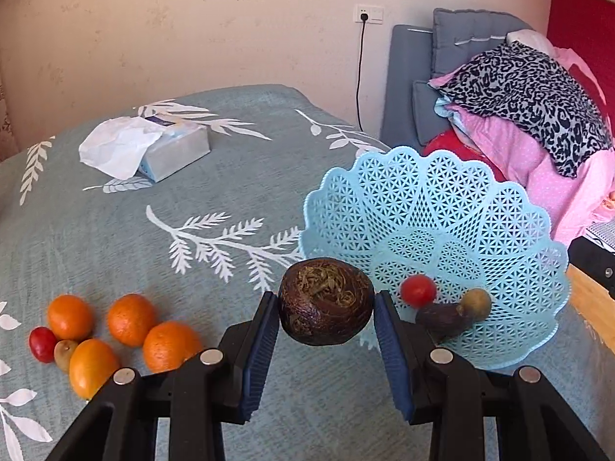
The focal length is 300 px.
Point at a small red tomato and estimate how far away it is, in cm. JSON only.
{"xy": [418, 289], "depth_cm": 20.6}
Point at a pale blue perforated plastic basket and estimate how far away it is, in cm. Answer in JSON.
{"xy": [433, 212], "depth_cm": 28.6}
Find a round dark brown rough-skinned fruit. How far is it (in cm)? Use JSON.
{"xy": [326, 302], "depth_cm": 11.1}
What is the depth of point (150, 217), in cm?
27.6
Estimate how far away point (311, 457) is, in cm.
13.5
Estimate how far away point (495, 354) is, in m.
0.153
